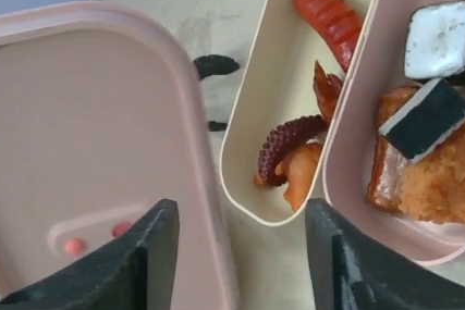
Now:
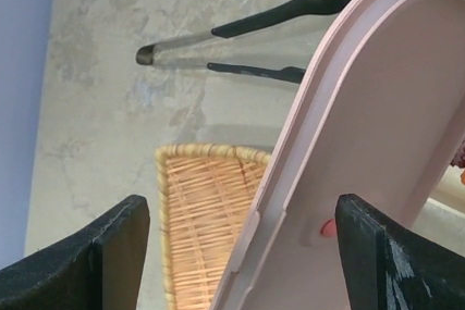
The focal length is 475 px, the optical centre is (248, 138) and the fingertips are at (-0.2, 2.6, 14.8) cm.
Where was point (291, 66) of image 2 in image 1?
[212, 120]
